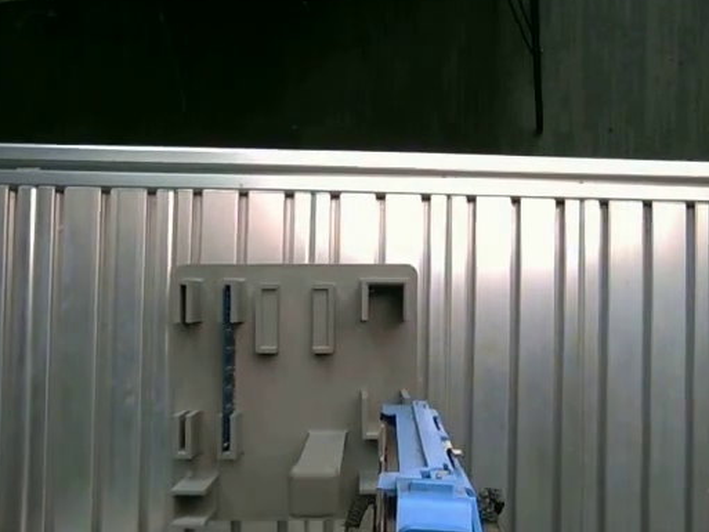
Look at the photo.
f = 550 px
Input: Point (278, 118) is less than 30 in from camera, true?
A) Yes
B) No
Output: B
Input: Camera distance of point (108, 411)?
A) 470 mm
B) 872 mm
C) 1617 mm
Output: A
